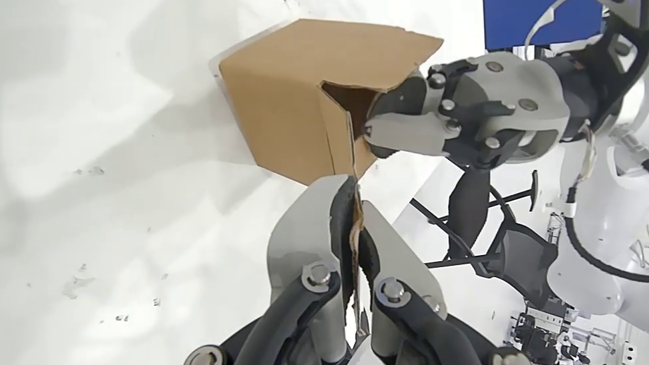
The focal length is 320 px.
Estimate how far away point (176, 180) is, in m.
0.202
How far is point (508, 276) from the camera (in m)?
1.377
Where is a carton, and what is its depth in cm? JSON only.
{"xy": [281, 112], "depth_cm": 18.7}
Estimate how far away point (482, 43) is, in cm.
56.0
